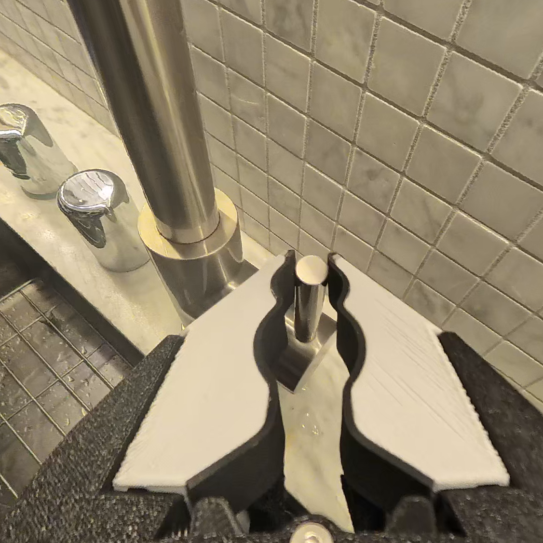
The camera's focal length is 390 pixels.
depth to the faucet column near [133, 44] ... 0.11 metres.
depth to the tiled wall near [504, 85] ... 0.12 metres.
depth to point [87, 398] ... 0.43 metres.
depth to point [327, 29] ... 0.16 metres.
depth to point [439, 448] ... 0.06 metres.
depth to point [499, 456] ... 0.06 metres.
